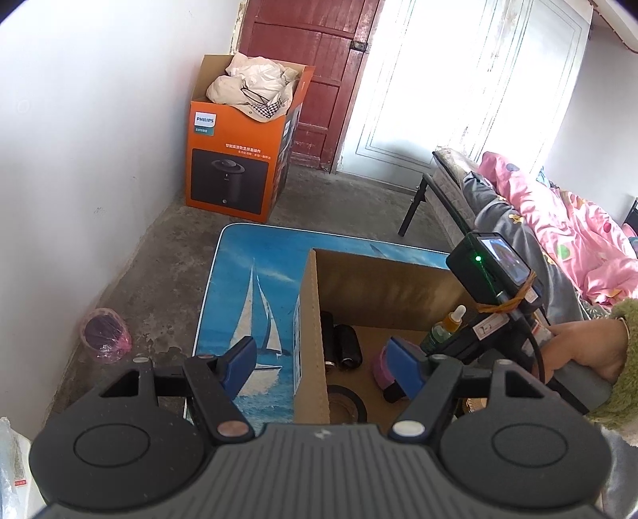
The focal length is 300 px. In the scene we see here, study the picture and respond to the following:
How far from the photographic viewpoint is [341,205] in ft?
5.51

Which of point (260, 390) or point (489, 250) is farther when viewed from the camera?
point (260, 390)

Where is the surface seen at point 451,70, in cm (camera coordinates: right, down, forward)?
(86.8, -133.9, 149.2)

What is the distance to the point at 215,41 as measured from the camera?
3.749ft

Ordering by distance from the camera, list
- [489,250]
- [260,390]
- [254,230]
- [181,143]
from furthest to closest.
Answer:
[181,143] → [254,230] → [260,390] → [489,250]

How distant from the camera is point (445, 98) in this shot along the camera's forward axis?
1624 millimetres

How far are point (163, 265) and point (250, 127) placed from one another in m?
0.63

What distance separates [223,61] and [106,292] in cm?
107.8

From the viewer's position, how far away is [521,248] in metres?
0.66

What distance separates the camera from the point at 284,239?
50.0cm

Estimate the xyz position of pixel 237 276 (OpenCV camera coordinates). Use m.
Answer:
(-0.118, 0.005, 0.409)

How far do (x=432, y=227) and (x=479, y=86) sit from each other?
1102mm

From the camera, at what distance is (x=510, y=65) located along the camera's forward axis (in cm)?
139.4

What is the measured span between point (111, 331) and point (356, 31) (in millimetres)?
1953

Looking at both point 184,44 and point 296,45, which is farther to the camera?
point 296,45

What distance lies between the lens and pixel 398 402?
0.31 meters

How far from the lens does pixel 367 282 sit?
341mm

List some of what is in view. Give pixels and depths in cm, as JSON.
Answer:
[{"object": "pink-covered bed", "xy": [566, 231], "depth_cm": 70.3}, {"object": "blue sailboat-print table", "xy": [256, 287], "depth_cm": 40.2}, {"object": "pink-wrapped cup", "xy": [105, 332], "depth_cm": 66.7}]
